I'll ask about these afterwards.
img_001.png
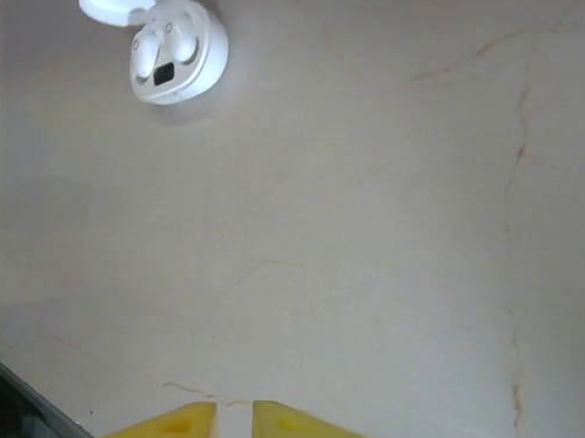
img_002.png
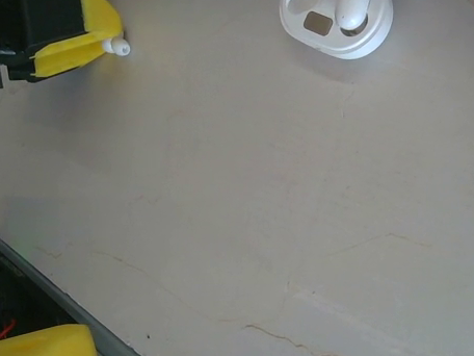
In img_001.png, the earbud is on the left.
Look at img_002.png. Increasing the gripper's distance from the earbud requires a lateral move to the left.
